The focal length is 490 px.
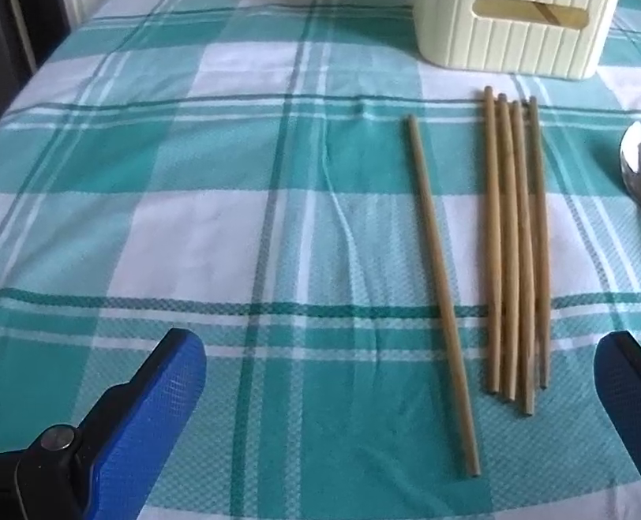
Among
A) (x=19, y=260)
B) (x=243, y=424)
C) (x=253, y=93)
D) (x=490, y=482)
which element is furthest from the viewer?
(x=253, y=93)

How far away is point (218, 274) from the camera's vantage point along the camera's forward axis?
0.242 m

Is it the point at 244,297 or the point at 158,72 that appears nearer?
the point at 244,297

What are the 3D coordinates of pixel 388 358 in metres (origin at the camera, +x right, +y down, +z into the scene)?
(0.029, 0.044, 0.210)

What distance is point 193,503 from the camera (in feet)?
0.564

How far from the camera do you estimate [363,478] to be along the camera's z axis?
17.7 centimetres

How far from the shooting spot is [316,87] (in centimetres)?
34.4

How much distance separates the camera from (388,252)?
0.248 m

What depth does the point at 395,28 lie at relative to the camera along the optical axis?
0.406 metres

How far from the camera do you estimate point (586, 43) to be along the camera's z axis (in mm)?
324

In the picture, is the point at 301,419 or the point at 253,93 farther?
the point at 253,93

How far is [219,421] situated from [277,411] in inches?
0.98

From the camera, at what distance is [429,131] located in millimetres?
310

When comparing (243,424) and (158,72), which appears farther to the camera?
(158,72)

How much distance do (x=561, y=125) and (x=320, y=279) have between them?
0.216m

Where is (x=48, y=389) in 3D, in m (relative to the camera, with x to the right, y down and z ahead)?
(-0.131, 0.064, 0.202)

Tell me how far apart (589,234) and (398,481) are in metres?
0.175

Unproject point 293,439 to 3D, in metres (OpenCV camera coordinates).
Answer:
(-0.013, 0.073, 0.189)

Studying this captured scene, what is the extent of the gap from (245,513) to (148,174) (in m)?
0.206

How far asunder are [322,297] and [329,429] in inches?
2.60

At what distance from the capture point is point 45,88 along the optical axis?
14.38 inches

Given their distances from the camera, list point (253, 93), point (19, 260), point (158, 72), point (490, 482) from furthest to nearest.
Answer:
point (158, 72) → point (253, 93) → point (19, 260) → point (490, 482)

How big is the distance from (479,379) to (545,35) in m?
0.282
